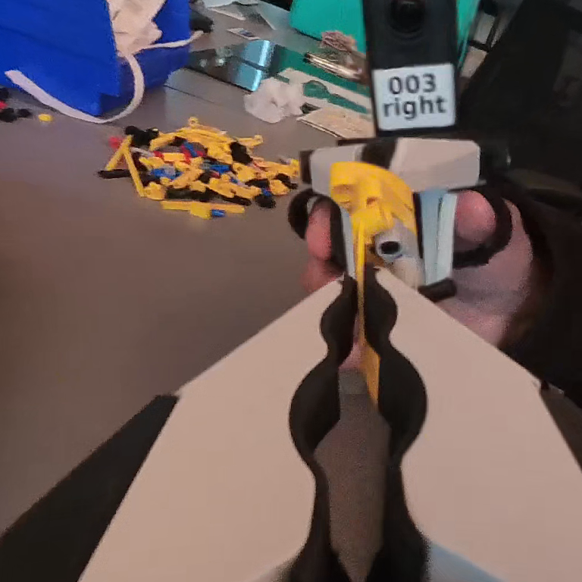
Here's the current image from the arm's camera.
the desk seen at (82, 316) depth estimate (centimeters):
33.3
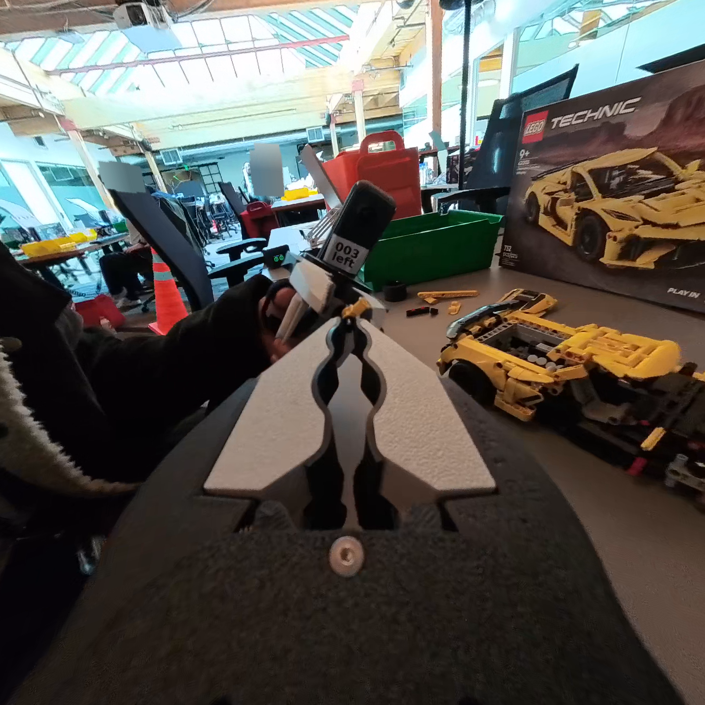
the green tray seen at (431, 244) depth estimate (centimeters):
57.3
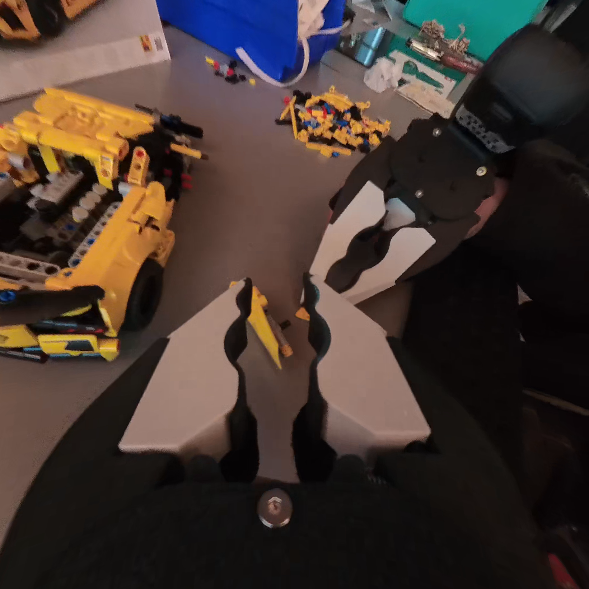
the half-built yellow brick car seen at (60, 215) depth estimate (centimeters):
17.0
